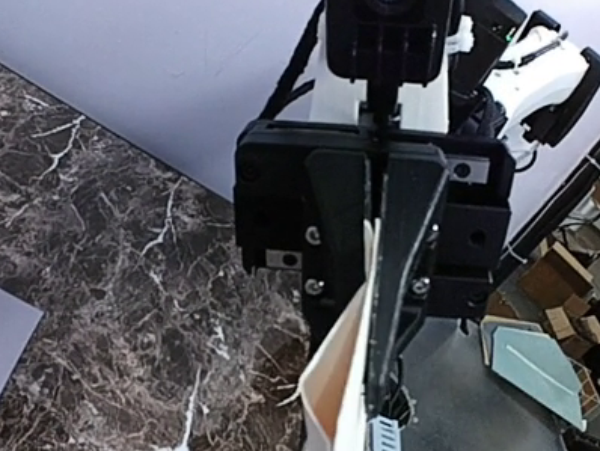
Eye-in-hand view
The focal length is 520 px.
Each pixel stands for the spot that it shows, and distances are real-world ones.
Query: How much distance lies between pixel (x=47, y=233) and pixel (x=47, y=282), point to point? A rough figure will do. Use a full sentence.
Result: Going straight from pixel (x=47, y=233) to pixel (x=47, y=282) covers 3 inches.
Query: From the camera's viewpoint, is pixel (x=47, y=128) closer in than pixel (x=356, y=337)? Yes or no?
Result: no
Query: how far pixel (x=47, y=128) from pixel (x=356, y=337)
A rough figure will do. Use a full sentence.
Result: The direct distance between pixel (x=47, y=128) and pixel (x=356, y=337) works out to 25 inches.
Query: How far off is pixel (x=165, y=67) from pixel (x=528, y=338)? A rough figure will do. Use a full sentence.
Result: Pixel (x=528, y=338) and pixel (x=165, y=67) sit about 31 inches from each other.
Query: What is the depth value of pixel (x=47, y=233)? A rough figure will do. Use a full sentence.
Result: Pixel (x=47, y=233) has a depth from the camera of 20 inches.
